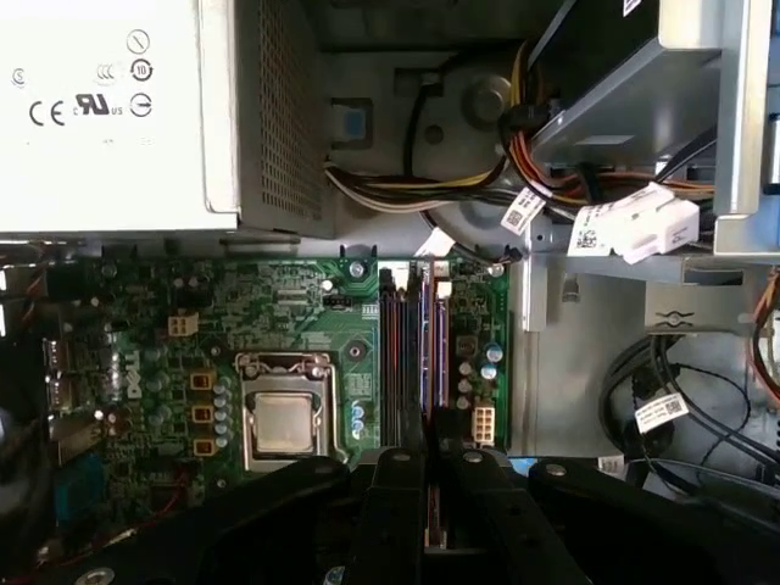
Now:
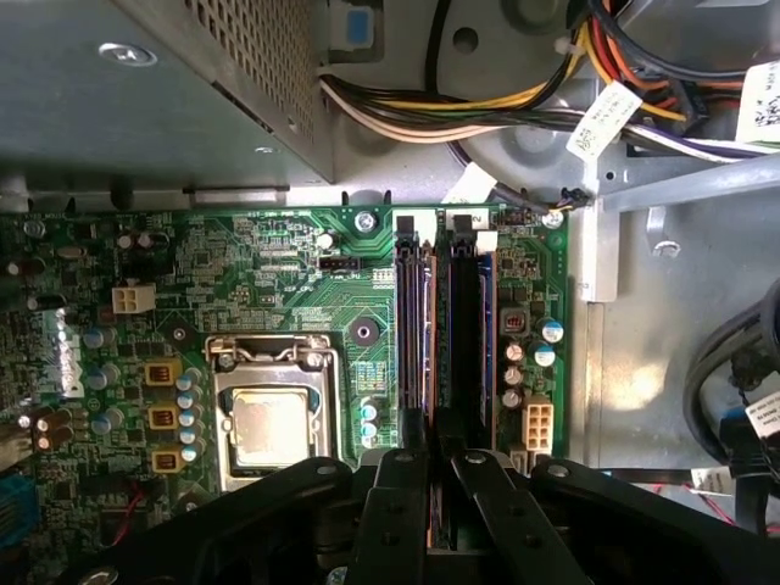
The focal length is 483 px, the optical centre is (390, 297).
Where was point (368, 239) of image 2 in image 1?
[359, 282]
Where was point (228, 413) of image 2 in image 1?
[252, 411]
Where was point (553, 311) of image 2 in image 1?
[497, 337]
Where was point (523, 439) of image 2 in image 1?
[472, 433]
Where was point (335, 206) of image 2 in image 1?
[335, 257]
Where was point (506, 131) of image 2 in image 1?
[462, 202]
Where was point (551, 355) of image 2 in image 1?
[493, 371]
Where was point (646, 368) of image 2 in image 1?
[569, 381]
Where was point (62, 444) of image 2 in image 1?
[124, 433]
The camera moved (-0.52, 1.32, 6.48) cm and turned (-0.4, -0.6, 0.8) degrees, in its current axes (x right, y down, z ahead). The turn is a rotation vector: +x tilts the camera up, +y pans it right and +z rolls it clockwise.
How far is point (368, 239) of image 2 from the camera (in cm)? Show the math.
In image 1: (359, 282)
Lens distortion: small
Without the rotation = (359, 282) rotated by (0.4, 0.6, -0.8) degrees = (364, 279)
Shift in y = 279 - 239 = 40 px
Pixels from centre = 279 - 297 = -18 px
Depth = (focal length × move down - pixels from centre × move ahead) / shift = (483 × 1.32 - (-18) × 6.48) / 40 = (637.56 - (-116.64)) / 40 = 754.2 / 40 = 18.9 cm
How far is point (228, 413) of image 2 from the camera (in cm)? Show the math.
In image 1: (252, 411)
Lens distortion: small
Without the rotation = (252, 411) rotated by (0.4, 0.6, -0.8) degrees = (259, 409)
Shift in x = 259 - 228 = 31 px
Pixels from centre = 259 - 390 = -131 px
Depth = (focal length × move right - pixels from centre × move ahead) / shift = (483 × (-0.52) - (-131) × 6.48) / 31 = (-251.16 - (-848.88)) / 31 = 597.72 / 31 = 19.3 cm
